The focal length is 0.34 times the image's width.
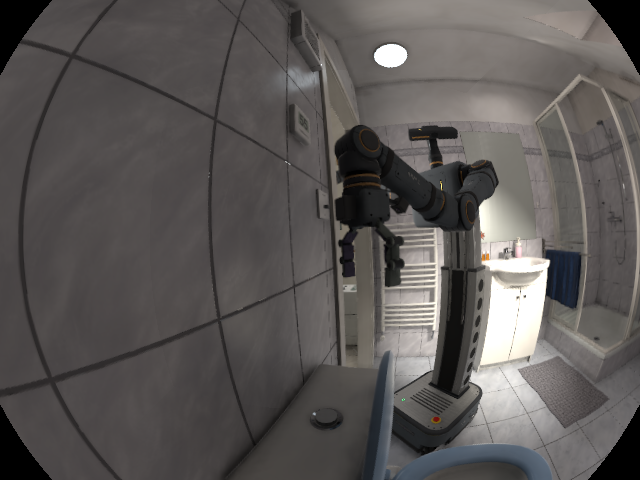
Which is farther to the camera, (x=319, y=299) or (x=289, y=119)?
(x=319, y=299)

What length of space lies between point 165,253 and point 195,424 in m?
0.20

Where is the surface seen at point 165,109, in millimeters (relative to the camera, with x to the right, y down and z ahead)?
(-162, -136, 157)

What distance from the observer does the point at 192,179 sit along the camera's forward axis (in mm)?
204

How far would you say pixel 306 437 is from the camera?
0.811ft

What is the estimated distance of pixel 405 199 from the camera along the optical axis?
0.40 m

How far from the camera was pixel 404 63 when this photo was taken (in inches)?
53.09

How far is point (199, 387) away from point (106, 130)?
0.895 ft

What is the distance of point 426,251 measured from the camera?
1613 mm

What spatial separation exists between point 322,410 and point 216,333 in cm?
25.0

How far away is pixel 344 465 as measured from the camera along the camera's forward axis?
0.18m

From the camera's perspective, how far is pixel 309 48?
1.576 feet

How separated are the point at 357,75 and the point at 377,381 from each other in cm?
218.5

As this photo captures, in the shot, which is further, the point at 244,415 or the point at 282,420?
the point at 282,420

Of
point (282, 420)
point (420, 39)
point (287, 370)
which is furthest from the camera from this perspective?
point (420, 39)

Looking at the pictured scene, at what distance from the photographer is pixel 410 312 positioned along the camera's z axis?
165.8 cm

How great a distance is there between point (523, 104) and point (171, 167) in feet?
8.93

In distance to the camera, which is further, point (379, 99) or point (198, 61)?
point (379, 99)

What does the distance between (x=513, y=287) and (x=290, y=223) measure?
1598 mm

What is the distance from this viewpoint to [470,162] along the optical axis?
1.44m

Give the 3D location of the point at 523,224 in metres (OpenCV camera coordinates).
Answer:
(1.753, -0.133, 1.280)

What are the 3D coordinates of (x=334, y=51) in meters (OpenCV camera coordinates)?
(0.098, -1.269, 1.069)

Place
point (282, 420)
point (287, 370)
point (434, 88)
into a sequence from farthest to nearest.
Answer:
point (434, 88) → point (287, 370) → point (282, 420)
